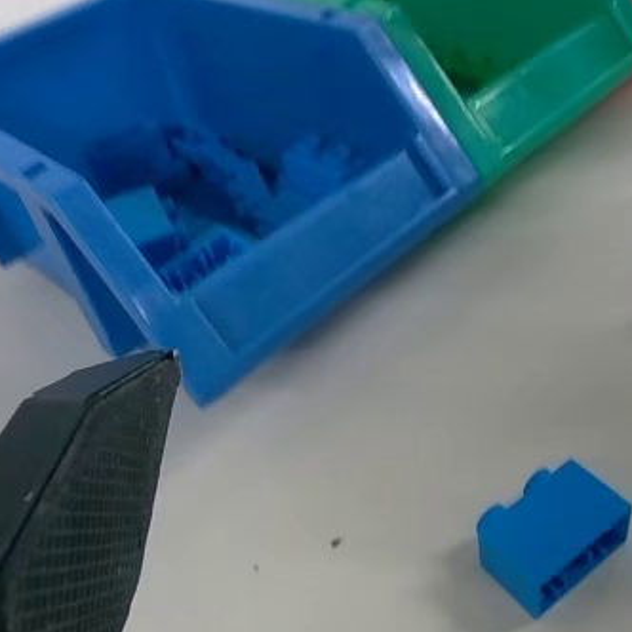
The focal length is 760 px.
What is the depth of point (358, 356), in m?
0.247
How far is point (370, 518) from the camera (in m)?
0.200
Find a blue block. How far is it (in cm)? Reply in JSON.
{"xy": [556, 537], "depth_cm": 17.3}
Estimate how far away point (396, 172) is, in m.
0.247
